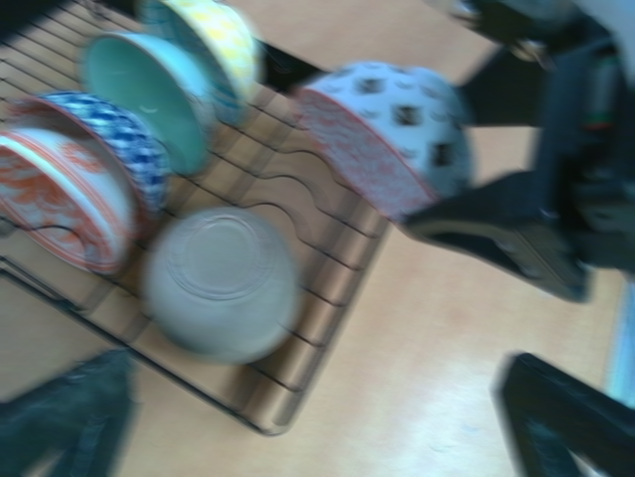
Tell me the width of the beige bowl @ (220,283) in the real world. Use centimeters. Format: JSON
{"result_cm": 10.6}
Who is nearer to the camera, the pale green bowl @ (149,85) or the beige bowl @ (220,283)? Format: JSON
{"result": "beige bowl"}
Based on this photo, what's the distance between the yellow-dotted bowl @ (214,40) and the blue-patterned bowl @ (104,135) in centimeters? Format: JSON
{"result_cm": 11.2}
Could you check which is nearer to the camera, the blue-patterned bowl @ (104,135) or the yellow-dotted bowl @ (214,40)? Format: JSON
{"result": "blue-patterned bowl"}
